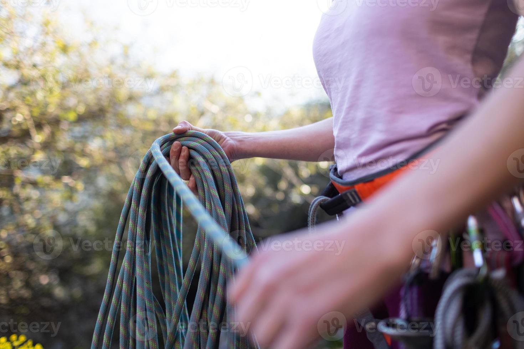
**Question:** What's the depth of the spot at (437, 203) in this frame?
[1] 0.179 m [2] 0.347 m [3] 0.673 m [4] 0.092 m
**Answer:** [3]

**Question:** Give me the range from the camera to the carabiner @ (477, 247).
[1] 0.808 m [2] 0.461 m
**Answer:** [1]

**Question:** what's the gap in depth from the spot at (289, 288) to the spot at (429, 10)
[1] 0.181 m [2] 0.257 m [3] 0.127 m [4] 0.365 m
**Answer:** [2]

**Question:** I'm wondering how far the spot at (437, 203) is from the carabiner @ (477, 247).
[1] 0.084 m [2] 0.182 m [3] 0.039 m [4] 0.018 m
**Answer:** [2]

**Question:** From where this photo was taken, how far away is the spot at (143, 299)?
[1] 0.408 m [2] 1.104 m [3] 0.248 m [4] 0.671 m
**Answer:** [2]

